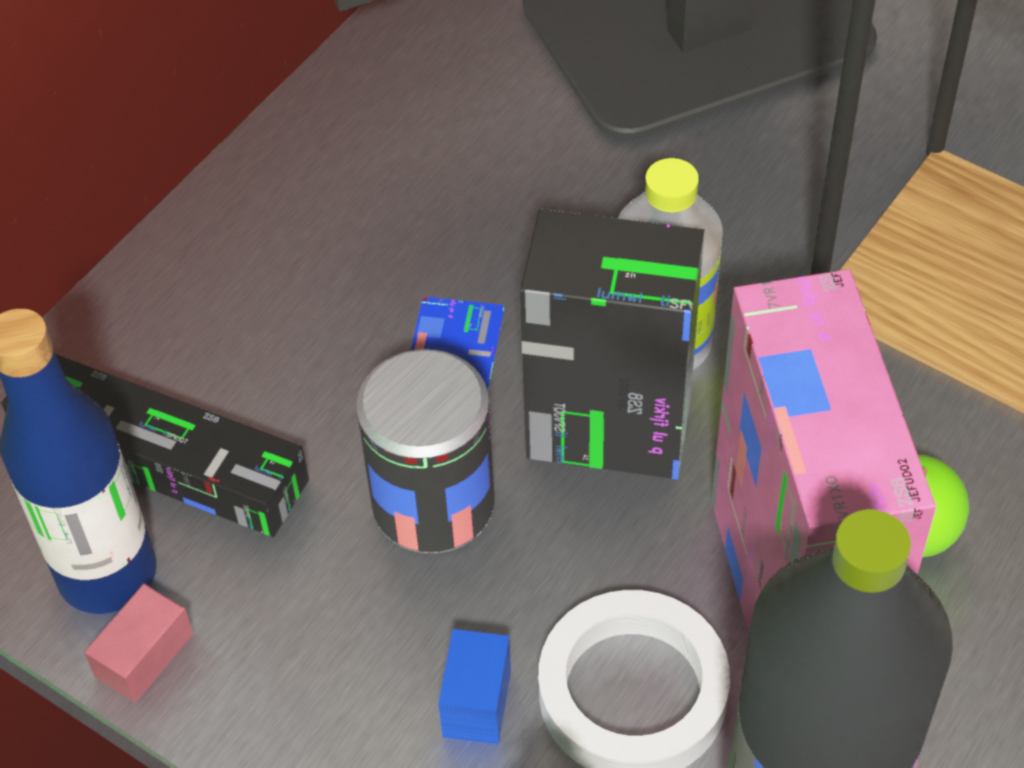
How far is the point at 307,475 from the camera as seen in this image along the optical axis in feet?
3.865

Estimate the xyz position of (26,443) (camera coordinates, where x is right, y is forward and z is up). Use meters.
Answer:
(-0.252, 1.008, -0.031)

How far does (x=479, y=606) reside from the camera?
3.705ft

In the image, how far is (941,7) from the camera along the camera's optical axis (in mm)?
1412

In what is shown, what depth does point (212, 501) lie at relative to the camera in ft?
3.798

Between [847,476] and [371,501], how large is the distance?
33.0 centimetres

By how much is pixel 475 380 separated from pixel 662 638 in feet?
0.603

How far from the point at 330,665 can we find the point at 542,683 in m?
0.126

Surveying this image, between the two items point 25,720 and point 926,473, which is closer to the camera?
point 926,473

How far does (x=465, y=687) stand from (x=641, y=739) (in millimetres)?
99

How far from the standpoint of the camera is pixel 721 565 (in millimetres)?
1141

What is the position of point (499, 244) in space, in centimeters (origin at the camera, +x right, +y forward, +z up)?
(-0.8, 129.0, 9.3)

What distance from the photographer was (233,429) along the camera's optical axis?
1.161 meters

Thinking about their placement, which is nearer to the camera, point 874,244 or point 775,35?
point 874,244

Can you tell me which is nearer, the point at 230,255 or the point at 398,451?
the point at 398,451

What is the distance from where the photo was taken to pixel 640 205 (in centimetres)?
113.8

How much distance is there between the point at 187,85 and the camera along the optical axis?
1.514 metres
